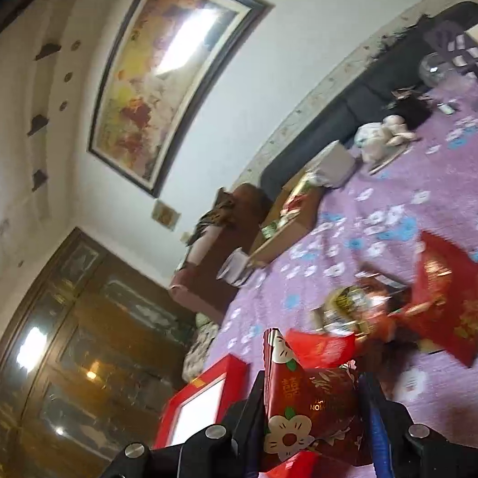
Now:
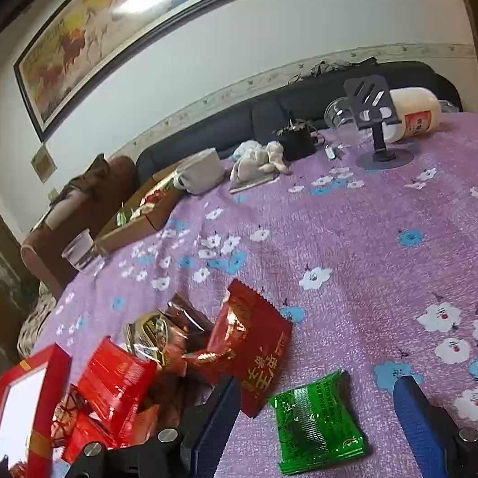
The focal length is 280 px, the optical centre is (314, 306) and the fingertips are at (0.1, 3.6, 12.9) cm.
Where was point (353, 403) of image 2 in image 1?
out of view
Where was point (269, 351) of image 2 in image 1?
[473, 295]
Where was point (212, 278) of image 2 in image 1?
[388, 249]
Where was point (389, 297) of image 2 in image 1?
out of view
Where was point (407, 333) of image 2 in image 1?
out of view
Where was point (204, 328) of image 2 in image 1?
[402, 285]
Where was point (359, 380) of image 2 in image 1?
out of view
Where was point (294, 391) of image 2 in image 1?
out of view
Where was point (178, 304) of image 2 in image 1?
[368, 272]
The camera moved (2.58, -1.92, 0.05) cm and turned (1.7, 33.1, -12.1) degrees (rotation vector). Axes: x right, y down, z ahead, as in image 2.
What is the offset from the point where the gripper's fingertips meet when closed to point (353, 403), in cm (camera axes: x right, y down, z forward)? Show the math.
Match in image 1: out of view, so can't triangulate
Depth by eye ~ 14.1 cm
Right of the camera ~ 2.0 cm
Down from the camera ~ 5.1 cm
Offset = (right, down, depth) - fingertips = (2.0, 5.1, 14.1) - (0.1, 3.6, 12.9) = (1.9, 1.5, 1.2) cm
Would the fingertips close on that exact spot? maybe
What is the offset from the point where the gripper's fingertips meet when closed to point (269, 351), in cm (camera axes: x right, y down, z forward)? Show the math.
Match in image 1: (473, 295)
Lens distortion: large, but it mostly cancels out here
Without the rotation = (473, 295) rotated by (-1.7, -33.1, 12.1) degrees = (296, 318)
Shift in y = 318 - 351 = -33 px
Pixels from centre = 318 - 306 = 12 px
Depth = (focal length * move down - pixels from centre * move ahead) / shift = (280 * (-1.92) - 12 * 0.05) / (-33) = (-537.6 - 0.6) / (-33) = -538.2 / (-33) = 16.3 cm
Right of the camera = (x - centre x) * depth / focal length = (269 - 314) * 16.3 / 280 = -2.6 cm
Down from the camera = (y - centre y) * depth / focal length = (351 - 306) * 16.3 / 280 = 2.6 cm
Offset = (right, down, depth) - fingertips = (-2.6, 2.6, 16.3) - (0.1, 3.6, 12.9) = (-2.7, -1.0, 3.4) cm
Would the fingertips close on that exact spot? no
